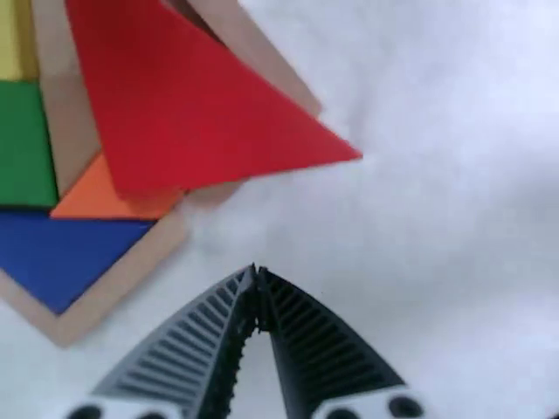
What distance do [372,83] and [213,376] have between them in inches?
3.62

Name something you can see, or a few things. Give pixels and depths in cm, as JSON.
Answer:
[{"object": "blue triangle", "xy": [60, 253], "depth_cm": 13.0}, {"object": "large red triangle", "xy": [191, 105], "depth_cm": 11.3}]

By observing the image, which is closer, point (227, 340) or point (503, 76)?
point (227, 340)

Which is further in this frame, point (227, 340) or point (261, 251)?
point (261, 251)

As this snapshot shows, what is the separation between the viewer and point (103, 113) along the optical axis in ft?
0.376

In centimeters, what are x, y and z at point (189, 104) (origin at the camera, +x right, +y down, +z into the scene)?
(-2.6, -3.0, 11.3)

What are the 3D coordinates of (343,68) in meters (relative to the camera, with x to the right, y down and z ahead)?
(0.019, -0.042, 0.119)

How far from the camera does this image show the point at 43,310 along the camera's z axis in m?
0.138

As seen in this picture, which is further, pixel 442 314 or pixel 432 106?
pixel 442 314

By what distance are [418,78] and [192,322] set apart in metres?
0.095

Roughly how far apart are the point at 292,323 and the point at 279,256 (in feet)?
0.122

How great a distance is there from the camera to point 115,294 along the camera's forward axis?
0.136 m

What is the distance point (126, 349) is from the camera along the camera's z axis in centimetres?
15.0

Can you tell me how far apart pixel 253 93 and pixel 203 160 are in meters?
0.025

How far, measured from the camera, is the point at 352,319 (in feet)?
0.469

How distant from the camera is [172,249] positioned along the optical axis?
13.1 centimetres

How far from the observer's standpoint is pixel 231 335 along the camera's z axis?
0.100 metres

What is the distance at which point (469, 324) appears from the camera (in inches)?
5.59
